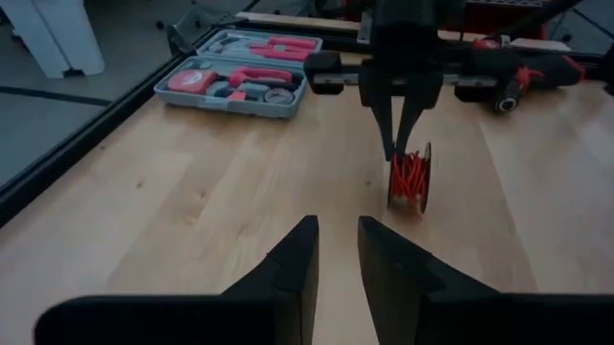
Input: In this image, is the spool less than 4 inches from the tips of the fingers? (Y/N)
Output: N
